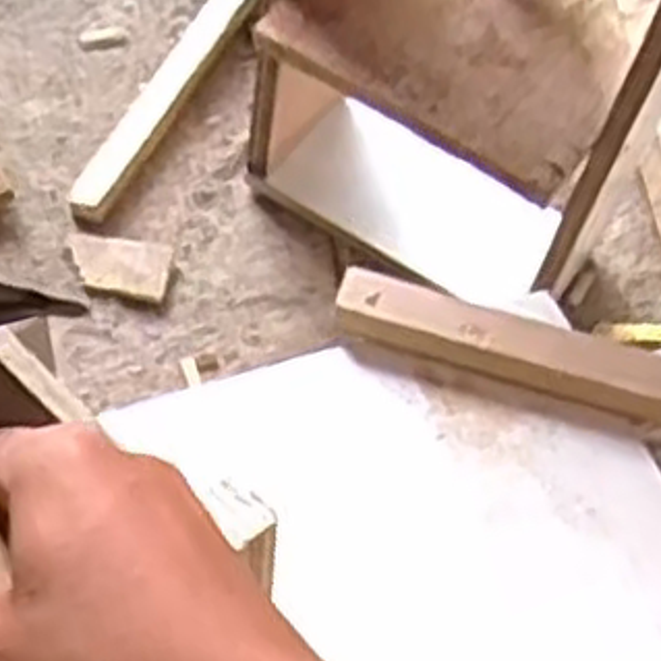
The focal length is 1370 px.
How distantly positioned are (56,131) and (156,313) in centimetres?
17.0

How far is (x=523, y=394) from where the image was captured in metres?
0.614

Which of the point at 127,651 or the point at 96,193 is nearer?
the point at 127,651

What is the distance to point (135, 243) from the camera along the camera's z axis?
3.128 feet

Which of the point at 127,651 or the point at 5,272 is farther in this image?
the point at 5,272

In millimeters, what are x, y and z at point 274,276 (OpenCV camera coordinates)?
(-39, -37, 962)

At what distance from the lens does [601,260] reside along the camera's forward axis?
3.270 ft

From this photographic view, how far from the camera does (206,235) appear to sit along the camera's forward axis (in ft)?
3.194

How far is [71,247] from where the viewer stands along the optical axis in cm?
95.1

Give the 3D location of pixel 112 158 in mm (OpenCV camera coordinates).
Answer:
(-154, -121, 975)

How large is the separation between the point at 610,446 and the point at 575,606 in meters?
0.080

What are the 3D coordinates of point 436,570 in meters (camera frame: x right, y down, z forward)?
(0.044, 0.100, 0.572)

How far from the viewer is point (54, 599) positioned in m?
0.299

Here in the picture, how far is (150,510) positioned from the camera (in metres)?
0.315

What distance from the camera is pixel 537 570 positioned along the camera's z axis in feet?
1.859

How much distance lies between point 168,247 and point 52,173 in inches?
4.16

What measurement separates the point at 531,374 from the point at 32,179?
0.491 meters

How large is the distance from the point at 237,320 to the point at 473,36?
0.249m

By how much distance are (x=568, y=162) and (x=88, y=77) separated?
0.419 metres

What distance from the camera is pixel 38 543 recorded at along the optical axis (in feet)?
1.009
